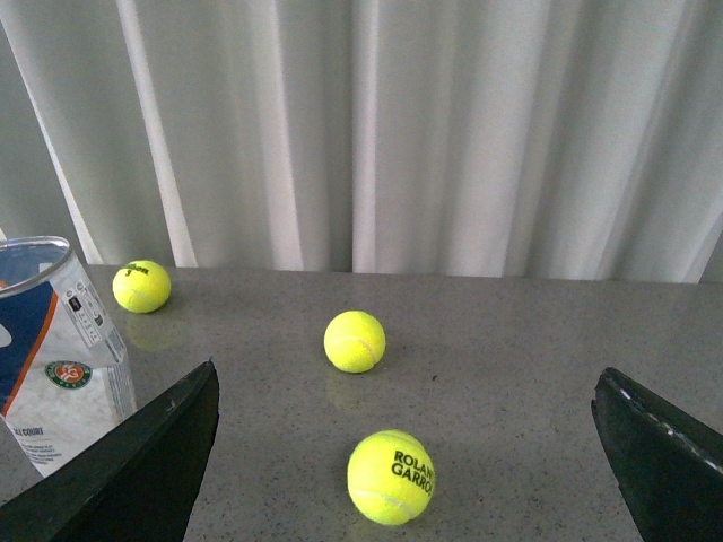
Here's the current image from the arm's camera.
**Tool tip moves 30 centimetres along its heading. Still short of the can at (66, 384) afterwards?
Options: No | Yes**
No

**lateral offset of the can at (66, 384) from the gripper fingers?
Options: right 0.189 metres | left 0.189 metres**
left 0.189 metres

